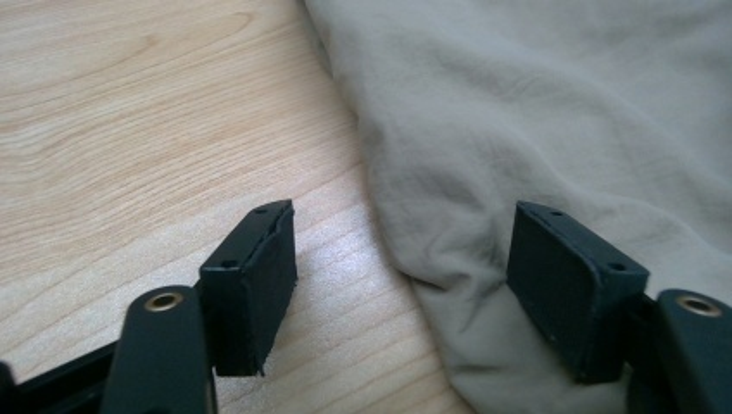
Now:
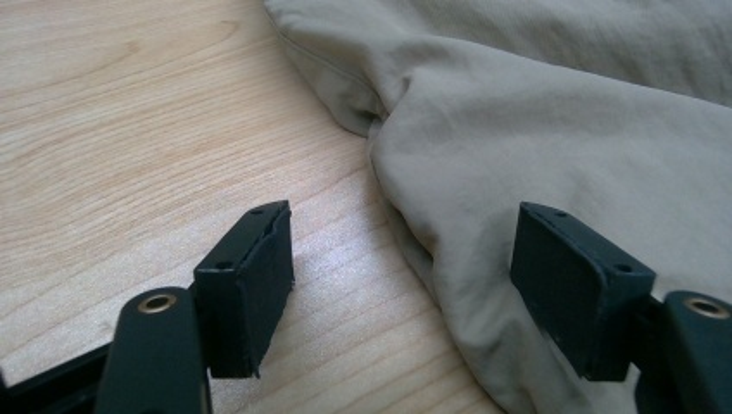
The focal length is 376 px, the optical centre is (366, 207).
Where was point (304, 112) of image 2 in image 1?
[318, 101]
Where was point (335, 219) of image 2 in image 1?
[348, 206]
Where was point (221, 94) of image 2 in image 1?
[236, 84]
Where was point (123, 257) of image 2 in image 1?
[142, 243]
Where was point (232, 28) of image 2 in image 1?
[246, 19]
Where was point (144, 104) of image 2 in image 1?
[161, 95]
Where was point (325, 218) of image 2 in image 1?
[338, 204]
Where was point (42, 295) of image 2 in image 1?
[67, 279]
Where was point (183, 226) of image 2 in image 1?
[200, 213]
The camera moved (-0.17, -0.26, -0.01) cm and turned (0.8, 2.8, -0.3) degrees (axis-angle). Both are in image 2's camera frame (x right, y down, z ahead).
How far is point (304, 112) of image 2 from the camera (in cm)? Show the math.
Same point in image 1: (318, 101)
Lens distortion: small
Corrected for the turn = (318, 101) rotated by (-0.8, -2.8, 0.3) degrees = (300, 106)
Disparity in y = 106 - 112 = -6 px, too small to triangulate
Depth by eye: about 14.0 cm
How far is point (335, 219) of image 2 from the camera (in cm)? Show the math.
Same point in image 1: (348, 206)
Lens distortion: small
Corrected for the turn = (348, 206) rotated by (-0.8, -2.8, 0.3) degrees = (330, 211)
Disparity in y = 211 - 219 = -8 px, too small to triangulate
Depth by eye: about 11.9 cm
